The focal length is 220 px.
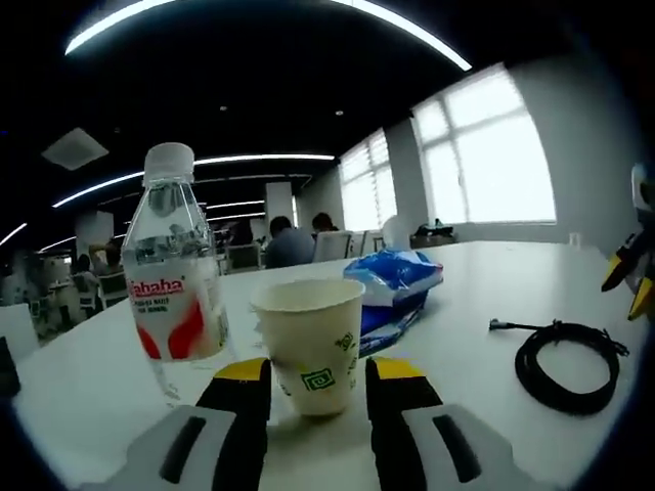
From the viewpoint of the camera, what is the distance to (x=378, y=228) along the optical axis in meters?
3.864

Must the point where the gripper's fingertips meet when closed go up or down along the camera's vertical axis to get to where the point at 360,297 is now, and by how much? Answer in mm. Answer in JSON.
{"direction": "up", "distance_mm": 30}

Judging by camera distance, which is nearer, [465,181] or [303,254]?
[303,254]

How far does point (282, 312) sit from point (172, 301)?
5.5 centimetres

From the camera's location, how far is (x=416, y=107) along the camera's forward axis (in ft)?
7.854

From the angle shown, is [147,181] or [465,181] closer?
[147,181]

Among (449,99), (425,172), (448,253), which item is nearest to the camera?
(448,253)

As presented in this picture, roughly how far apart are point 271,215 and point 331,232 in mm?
4276

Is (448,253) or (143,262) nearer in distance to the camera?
(143,262)

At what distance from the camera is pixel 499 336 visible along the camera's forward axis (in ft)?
0.549

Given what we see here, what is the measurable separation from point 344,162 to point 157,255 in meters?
5.248

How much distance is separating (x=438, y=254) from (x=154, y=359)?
3.425 ft

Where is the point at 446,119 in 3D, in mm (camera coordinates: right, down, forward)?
(1548, -1781, 1979)

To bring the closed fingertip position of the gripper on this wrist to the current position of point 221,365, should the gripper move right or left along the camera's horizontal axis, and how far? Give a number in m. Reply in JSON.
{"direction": "left", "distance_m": 0.053}

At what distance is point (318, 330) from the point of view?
104 mm

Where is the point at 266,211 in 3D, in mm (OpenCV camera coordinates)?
(-1473, -1251, 5328)

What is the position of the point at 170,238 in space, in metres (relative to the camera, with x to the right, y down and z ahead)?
(-0.073, -0.010, 0.083)

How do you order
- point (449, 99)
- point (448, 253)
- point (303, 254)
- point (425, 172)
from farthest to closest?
point (425, 172)
point (449, 99)
point (303, 254)
point (448, 253)

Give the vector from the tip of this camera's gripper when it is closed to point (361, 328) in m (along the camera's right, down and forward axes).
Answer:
(0.045, 0.028, 0.112)

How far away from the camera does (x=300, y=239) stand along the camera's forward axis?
1.558 meters

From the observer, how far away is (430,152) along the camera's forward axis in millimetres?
2415

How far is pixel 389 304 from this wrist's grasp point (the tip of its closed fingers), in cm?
15.0

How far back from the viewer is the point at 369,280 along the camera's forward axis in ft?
0.911

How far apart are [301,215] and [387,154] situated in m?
3.137

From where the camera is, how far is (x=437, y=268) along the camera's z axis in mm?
292

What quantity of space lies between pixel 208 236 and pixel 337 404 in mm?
127

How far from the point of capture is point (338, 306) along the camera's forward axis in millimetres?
105
